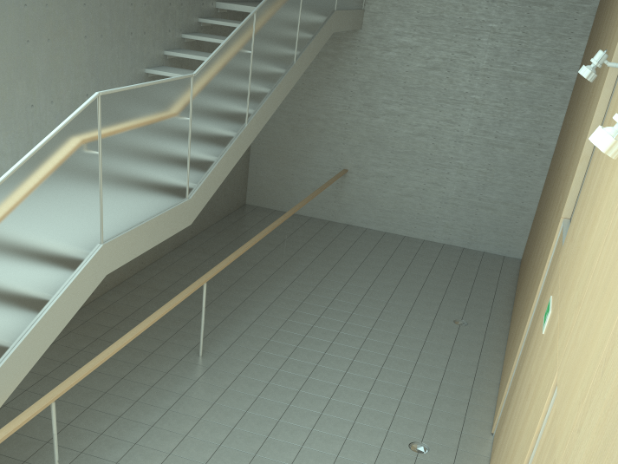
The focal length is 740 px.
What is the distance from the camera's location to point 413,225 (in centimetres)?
1272

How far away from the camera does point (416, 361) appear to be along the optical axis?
8.21 meters

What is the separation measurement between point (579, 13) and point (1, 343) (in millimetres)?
9519

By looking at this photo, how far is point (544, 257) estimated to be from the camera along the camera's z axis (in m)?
6.83

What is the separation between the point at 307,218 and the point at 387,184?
142 centimetres

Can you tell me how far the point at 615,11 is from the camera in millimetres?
7228

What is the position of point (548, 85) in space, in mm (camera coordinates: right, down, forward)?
(3359, -1933, 11744)

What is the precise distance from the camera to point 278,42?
8.73 m

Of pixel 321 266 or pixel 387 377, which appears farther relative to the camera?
pixel 321 266

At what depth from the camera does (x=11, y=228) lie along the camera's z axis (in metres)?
4.49

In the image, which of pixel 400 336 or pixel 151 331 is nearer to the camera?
pixel 151 331

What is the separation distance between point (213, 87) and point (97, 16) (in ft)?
5.67

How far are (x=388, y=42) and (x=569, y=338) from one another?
9352 mm

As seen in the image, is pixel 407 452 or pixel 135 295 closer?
pixel 407 452

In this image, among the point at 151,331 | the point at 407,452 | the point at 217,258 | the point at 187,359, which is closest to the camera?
the point at 407,452

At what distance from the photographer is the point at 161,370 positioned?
7232 millimetres

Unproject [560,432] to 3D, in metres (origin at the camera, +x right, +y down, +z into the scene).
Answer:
(0.97, 0.75, 2.80)

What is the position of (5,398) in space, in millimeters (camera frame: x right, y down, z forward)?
(-1946, 1016, 4549)

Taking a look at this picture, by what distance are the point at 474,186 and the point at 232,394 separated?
6.63 metres

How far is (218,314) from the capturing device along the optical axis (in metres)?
8.75

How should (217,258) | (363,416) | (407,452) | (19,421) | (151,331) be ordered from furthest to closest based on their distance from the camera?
(217,258) → (151,331) → (363,416) → (407,452) → (19,421)

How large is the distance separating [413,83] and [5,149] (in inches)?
275

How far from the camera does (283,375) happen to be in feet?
24.5
